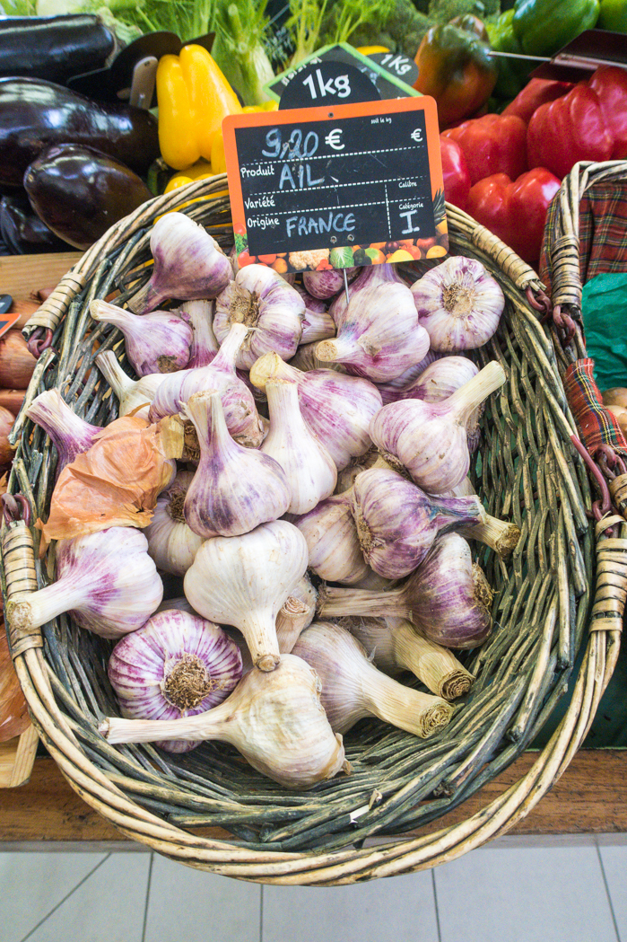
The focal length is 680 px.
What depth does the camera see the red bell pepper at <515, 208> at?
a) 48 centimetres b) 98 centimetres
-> a
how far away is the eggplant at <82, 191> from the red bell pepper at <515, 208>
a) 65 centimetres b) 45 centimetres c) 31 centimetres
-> c
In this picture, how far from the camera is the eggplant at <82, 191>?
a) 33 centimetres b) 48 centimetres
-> b
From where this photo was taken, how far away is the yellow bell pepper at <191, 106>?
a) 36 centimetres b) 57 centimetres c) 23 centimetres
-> b
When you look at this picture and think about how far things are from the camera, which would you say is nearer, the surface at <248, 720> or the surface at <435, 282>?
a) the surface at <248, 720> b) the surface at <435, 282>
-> a
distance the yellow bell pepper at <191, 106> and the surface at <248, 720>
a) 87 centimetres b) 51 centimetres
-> b
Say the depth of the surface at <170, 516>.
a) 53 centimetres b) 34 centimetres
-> b
